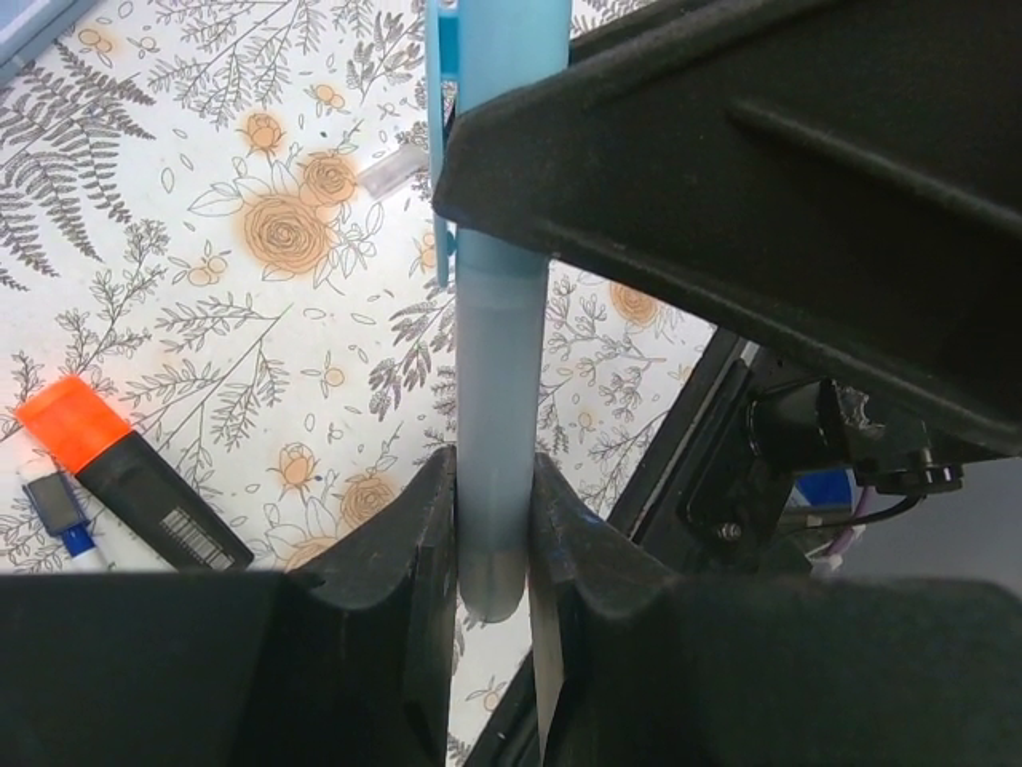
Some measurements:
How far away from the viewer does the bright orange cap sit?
About 24.0 cm

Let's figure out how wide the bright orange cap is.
About 3.2 cm

